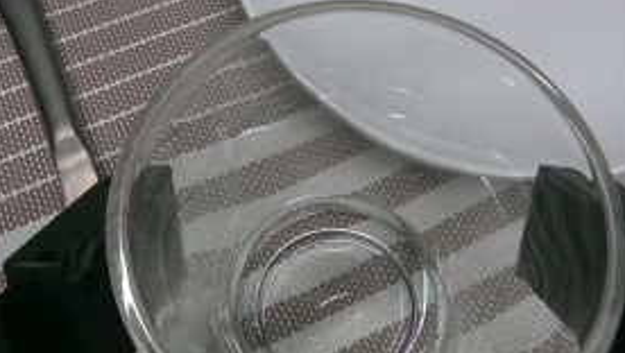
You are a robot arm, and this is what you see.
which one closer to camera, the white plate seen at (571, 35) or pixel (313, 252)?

That would be pixel (313, 252).

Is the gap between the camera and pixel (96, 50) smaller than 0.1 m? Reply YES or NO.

NO

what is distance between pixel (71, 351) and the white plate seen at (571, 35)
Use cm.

~18.4 cm

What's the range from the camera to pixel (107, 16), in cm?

The depth is 18.7 cm.

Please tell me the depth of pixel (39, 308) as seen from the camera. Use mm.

Maybe 69 mm.

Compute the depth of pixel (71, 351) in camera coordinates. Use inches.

2.8 in, roughly.

